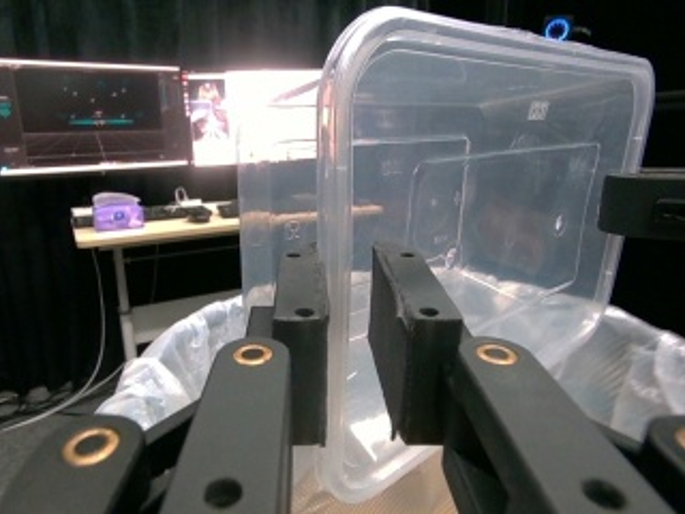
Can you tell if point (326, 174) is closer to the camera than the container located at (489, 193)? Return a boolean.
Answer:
True
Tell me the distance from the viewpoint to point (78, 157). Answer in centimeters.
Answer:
Approximately 149.1 cm.
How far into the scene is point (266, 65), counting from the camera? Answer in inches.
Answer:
Approximately 75.0 in.
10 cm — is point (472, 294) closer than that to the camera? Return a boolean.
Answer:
False
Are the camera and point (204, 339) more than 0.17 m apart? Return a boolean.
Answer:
True
